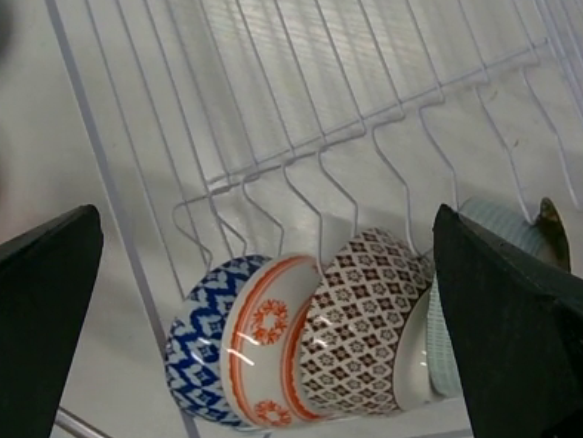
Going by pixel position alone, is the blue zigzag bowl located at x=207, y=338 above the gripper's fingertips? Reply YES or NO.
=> NO.
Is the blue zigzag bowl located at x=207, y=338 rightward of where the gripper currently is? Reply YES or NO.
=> NO
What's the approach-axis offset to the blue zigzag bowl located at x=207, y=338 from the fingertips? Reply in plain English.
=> Along where the gripper points, the separation between its tips and the blue zigzag bowl located at x=207, y=338 is 0.057 m.
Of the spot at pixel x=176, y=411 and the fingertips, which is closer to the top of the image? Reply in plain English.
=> The fingertips are nearer the top of the image than the spot at pixel x=176, y=411.
